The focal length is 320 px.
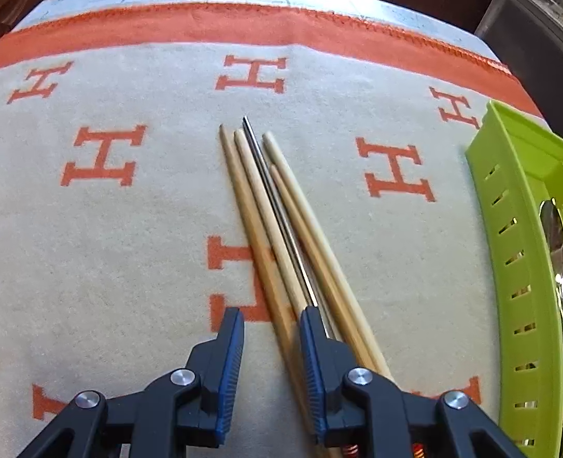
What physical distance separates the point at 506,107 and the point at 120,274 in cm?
26.1

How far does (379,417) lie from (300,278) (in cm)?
8.3

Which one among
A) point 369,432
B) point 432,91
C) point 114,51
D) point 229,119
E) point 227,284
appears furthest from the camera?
point 432,91

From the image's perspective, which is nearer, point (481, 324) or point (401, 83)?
point (481, 324)

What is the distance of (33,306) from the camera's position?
0.115 meters

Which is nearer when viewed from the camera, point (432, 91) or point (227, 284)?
point (227, 284)

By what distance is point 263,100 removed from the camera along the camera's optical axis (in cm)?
19.5

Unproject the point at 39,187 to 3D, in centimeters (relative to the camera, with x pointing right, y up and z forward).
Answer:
(-13.8, 2.4, 14.2)

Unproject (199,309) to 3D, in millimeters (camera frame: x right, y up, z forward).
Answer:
(-35, -35, 131)

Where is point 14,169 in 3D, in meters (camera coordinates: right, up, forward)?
(-0.166, 0.038, 0.144)

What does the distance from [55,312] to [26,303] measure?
0.063 feet

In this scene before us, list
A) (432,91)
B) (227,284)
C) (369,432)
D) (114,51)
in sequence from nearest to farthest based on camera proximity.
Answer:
1. (369,432)
2. (227,284)
3. (114,51)
4. (432,91)

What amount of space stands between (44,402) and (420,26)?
19.90 inches

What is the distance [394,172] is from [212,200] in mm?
109

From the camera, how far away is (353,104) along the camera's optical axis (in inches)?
8.17

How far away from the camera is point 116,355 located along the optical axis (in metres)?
0.115

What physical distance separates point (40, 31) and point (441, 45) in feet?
1.492

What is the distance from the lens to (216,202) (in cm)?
15.6

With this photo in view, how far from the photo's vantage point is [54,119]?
165mm

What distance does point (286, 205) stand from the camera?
158 millimetres

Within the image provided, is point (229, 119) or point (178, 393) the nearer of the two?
point (178, 393)

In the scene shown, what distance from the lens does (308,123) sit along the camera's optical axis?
0.626 feet

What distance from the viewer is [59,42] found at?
208mm
